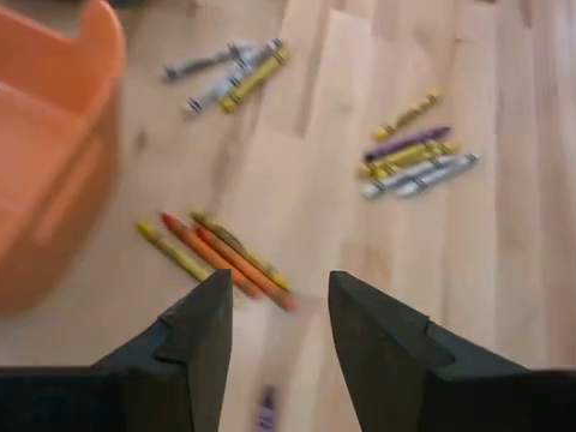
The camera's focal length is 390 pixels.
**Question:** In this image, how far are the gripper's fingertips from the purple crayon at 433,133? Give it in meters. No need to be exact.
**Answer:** 0.30 m

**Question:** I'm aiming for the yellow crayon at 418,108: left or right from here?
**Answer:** right

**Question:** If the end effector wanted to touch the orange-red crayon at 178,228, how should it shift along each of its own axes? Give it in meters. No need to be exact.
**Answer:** 0.06 m left / 0.05 m down / 0.17 m forward

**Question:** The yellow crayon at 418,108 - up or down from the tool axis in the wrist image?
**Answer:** up

